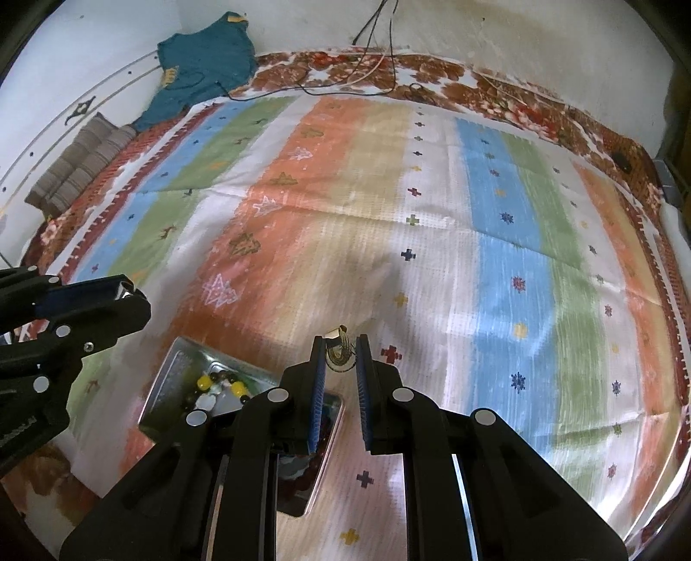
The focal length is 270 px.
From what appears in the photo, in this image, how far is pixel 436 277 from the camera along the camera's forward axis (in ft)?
0.895

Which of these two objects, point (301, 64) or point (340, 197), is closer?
point (340, 197)

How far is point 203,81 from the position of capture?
577mm

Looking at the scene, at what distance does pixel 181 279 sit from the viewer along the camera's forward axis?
0.273 meters

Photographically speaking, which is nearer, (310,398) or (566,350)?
(310,398)

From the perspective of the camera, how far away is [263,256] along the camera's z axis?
29.3 centimetres

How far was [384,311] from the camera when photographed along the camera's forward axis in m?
0.256

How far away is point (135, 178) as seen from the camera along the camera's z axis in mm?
414

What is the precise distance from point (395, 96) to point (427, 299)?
0.570 m

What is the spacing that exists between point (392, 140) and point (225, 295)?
375 millimetres

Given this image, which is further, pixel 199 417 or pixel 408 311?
pixel 408 311

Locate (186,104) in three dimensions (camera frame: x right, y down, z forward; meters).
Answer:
(-0.489, -0.549, 0.575)

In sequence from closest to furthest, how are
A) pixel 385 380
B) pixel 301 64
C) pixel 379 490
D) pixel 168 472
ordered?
pixel 168 472
pixel 385 380
pixel 379 490
pixel 301 64

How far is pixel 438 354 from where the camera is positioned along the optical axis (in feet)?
0.756

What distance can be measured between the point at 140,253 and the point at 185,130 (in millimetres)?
409

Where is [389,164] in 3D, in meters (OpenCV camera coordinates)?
(0.069, -0.181, 0.378)

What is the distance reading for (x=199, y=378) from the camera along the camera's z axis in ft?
0.684

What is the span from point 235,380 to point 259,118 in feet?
1.756

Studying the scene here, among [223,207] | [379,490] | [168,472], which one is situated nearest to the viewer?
[168,472]

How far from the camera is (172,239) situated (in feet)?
1.011

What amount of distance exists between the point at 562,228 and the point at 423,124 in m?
0.334

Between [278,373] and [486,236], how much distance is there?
288 mm

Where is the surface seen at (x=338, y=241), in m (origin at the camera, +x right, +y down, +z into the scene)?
(-0.007, -0.046, 0.301)
